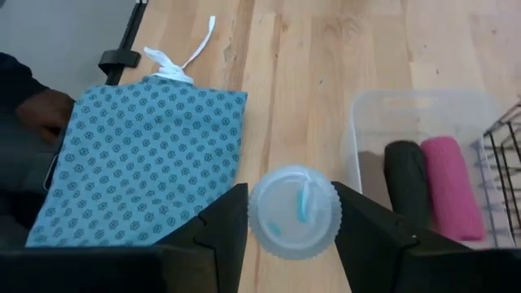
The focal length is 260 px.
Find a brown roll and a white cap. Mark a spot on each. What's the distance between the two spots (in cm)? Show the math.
Brown roll: at (374, 177), depth ≈ 27.4 cm
White cap: at (295, 212), depth ≈ 9.3 cm
Gap across the image ≈ 10.6 cm
Depth gap = 27.4 − 9.3 = 18.1 cm
Total distance = √(gap across the image² + depth gap²) = √(10.6² + 18.1²) = 21.0 cm
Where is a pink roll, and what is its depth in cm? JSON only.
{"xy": [452, 195], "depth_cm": 26.4}
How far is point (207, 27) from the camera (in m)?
0.438
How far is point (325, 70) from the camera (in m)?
0.389
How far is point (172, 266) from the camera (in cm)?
3.8
